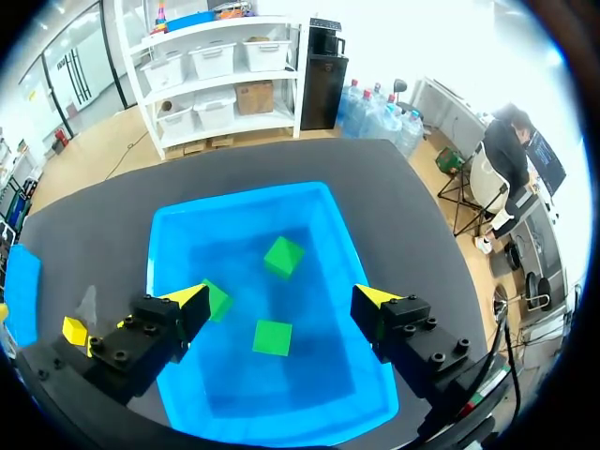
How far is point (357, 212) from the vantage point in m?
0.259

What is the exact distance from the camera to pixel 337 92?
1302 millimetres

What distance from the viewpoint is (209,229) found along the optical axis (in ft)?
0.625

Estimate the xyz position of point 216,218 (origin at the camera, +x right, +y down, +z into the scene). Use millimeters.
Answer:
(-68, 0, 180)

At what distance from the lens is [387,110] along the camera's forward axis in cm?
109.4

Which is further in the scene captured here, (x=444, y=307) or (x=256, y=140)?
(x=256, y=140)

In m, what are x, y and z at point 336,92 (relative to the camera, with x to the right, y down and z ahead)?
(0.376, -0.997, 1.300)

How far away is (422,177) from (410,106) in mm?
678

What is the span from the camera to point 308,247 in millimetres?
221

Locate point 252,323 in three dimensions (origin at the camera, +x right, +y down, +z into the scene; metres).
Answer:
(-0.036, 0.105, 0.177)

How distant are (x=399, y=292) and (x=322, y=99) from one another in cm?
153.8

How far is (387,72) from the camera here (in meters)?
1.320

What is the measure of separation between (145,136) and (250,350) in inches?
86.64

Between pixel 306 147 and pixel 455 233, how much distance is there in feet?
4.664

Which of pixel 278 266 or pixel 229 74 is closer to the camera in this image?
pixel 278 266

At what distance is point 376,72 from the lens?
1324 mm

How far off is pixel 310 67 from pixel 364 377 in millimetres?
1544

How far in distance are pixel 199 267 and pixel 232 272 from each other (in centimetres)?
4.0

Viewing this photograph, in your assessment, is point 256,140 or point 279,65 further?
point 256,140

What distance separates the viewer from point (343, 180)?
0.290 metres

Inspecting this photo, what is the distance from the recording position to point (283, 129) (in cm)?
155.4

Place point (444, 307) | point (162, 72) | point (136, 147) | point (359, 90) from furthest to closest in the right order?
point (136, 147)
point (359, 90)
point (162, 72)
point (444, 307)

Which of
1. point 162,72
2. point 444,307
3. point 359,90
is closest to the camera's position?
point 444,307
